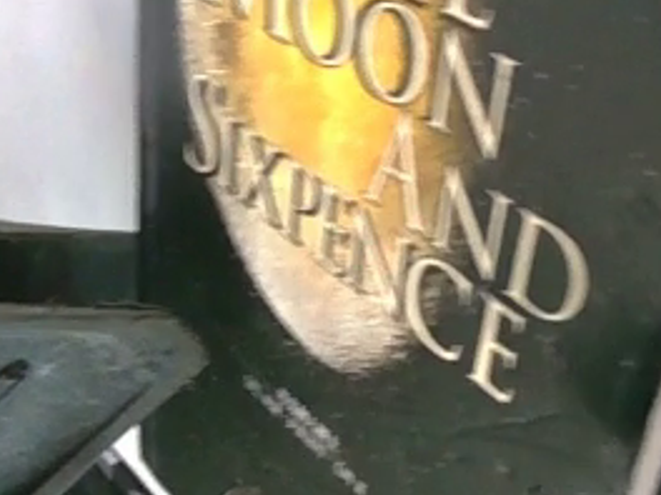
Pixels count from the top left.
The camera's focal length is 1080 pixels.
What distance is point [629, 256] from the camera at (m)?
Its depth is about 0.141m.
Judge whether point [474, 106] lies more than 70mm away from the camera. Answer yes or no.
yes
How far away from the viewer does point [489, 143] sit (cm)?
Its depth is about 15.6cm.
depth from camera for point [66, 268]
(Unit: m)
Estimated at 0.286m.
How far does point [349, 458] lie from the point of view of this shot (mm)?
I'd say 204mm.
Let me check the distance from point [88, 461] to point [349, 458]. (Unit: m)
It comes to 0.055m.
